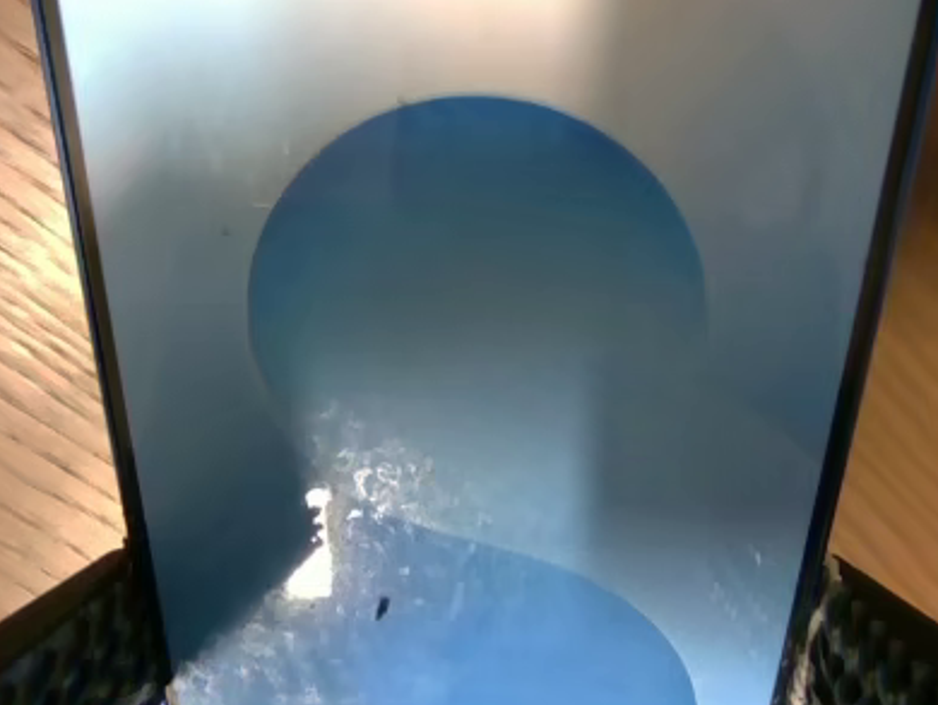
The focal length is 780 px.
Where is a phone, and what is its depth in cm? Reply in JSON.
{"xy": [487, 131], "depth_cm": 7.0}
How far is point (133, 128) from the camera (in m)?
0.07
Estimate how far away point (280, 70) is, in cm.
6.9
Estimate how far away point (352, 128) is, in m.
0.07
